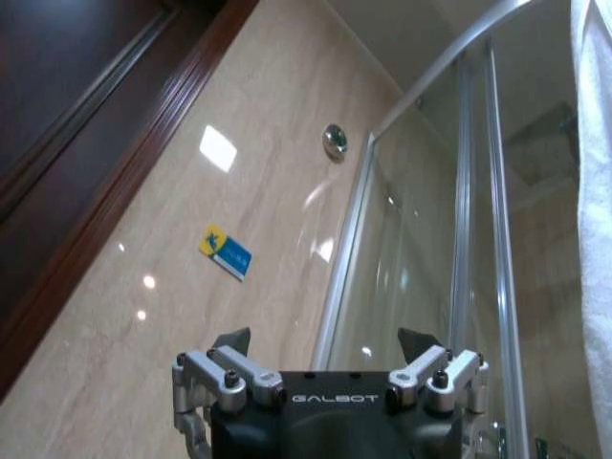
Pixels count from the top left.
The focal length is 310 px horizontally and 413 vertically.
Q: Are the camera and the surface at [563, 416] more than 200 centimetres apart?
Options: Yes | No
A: No
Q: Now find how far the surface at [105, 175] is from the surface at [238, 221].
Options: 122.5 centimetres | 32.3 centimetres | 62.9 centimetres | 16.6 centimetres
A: 32.3 centimetres
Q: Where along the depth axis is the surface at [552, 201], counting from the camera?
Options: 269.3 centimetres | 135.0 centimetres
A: 135.0 centimetres
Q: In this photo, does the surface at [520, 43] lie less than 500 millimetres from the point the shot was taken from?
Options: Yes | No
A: No
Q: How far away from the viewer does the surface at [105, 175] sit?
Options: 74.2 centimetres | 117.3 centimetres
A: 74.2 centimetres
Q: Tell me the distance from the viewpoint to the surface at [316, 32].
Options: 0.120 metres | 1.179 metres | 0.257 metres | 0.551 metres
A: 1.179 metres
